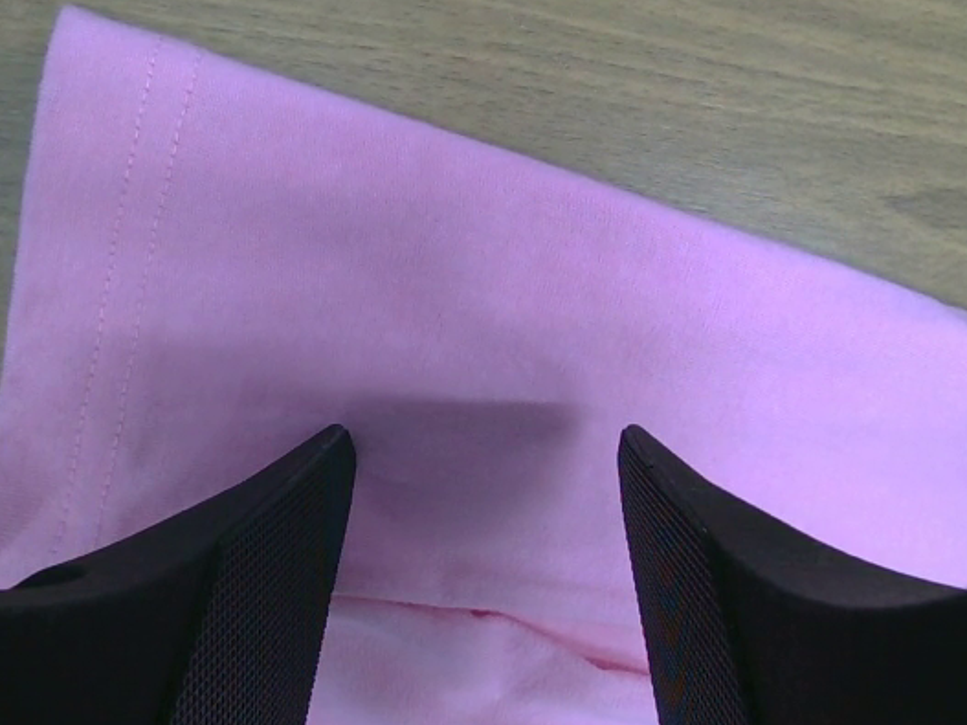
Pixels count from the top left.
Robot, how far forward along the tool axis is the pink cloth near 472,270 from your fingertips (cm)? A rough figure will do. If something is missing from the image, reply "None".
3 centimetres.
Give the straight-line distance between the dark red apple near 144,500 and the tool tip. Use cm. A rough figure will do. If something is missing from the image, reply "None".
None
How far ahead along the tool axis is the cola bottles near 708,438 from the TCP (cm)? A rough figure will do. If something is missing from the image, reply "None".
None
